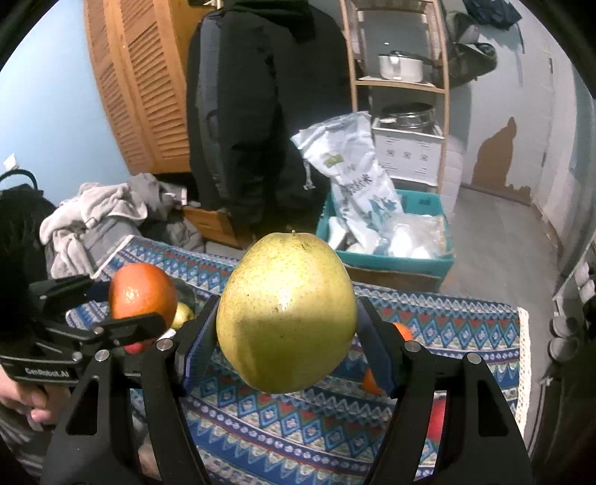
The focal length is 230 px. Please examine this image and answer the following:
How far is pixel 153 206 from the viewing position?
0.884 meters

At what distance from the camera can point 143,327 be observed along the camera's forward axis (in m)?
0.123

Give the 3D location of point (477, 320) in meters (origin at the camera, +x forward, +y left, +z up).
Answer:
(0.294, -0.345, -0.144)

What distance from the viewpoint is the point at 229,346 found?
0.276ft

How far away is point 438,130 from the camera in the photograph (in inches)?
21.19

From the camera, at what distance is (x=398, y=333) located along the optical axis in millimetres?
77

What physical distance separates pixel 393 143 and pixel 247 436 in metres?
0.770

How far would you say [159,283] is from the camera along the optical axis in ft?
0.479

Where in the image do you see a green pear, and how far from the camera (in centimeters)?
(285, 315), 7.9 centimeters

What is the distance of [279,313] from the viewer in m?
0.080

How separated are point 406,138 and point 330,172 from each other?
0.283 metres

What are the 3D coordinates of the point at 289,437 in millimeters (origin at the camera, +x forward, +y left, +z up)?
(248, -2, -288)

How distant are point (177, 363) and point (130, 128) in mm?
1243

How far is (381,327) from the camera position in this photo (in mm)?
81

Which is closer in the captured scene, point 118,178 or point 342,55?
point 342,55

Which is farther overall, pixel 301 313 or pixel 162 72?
pixel 162 72

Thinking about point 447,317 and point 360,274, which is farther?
point 360,274

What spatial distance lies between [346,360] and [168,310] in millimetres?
300
